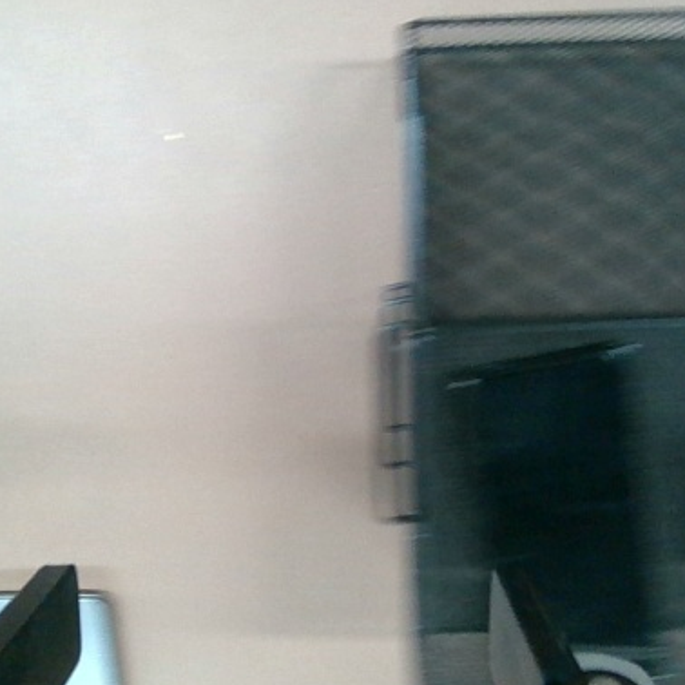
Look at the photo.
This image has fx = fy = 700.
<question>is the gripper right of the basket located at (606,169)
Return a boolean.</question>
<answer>False</answer>
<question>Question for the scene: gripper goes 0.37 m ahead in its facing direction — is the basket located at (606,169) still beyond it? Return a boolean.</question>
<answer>False</answer>
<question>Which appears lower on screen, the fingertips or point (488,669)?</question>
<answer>Point (488,669)</answer>
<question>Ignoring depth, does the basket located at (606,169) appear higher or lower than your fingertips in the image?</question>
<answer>Higher</answer>
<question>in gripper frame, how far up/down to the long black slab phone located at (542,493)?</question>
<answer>Down: 0.028 m</answer>
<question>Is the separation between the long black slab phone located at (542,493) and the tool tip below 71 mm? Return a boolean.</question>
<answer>False</answer>
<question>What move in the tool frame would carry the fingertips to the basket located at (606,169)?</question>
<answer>Right: 0.169 m; up: 0.126 m; forward: 0.257 m</answer>
